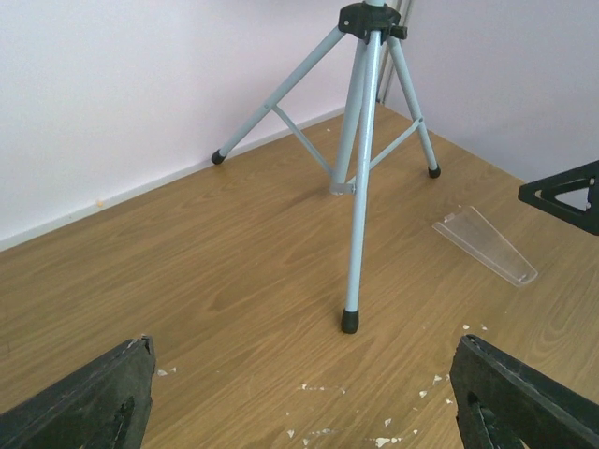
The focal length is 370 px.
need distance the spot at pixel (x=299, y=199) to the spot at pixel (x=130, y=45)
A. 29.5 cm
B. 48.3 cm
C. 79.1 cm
A.
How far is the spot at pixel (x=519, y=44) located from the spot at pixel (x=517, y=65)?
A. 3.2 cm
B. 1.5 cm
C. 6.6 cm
A.
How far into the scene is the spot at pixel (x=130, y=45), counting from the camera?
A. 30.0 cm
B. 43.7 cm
B.
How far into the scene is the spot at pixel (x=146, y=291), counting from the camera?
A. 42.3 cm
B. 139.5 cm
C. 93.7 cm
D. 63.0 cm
A.
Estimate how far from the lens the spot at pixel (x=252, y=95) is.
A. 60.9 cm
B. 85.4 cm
A.
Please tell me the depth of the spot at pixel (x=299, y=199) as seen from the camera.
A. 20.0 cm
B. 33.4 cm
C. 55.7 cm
C.
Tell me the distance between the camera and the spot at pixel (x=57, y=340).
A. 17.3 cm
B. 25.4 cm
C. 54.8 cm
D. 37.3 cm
D.
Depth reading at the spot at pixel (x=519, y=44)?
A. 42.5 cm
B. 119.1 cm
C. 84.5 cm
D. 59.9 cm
D.
